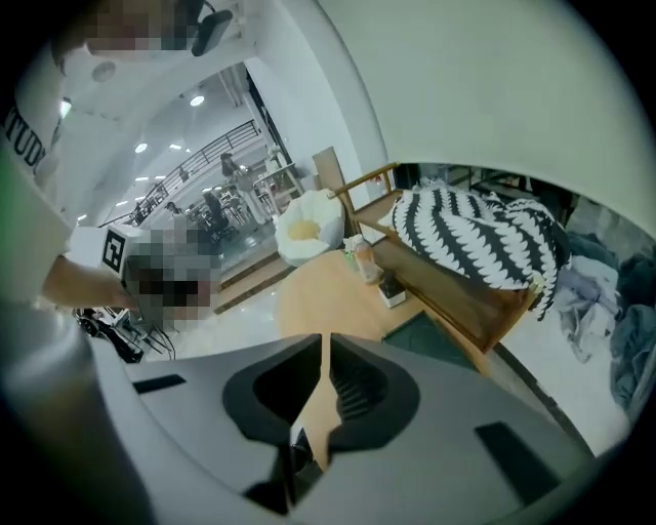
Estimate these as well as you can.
whether the point at (442, 243) is farther from the viewer than the container at pixel (439, 339)
(Y/N) Answer: N
Between the point at (189, 282) and the point at (228, 253), which is at greater depth? Answer: the point at (228, 253)
Can you see whether the point at (256, 325) or the point at (458, 244) is farther from the camera? Answer: the point at (256, 325)
